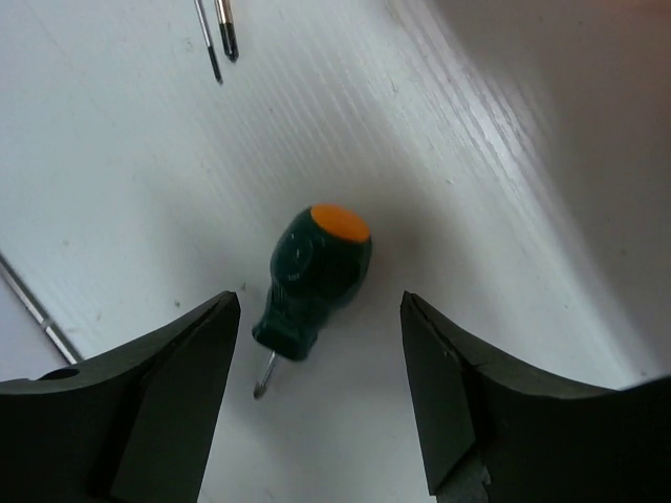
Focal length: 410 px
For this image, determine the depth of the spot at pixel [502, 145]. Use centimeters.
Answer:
14.3
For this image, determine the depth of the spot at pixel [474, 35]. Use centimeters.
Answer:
13.5
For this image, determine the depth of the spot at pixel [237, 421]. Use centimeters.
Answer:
20.0
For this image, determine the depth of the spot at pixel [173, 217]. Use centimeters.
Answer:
17.5
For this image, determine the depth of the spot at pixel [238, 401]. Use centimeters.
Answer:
19.7
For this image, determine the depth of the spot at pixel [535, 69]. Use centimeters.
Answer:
13.4
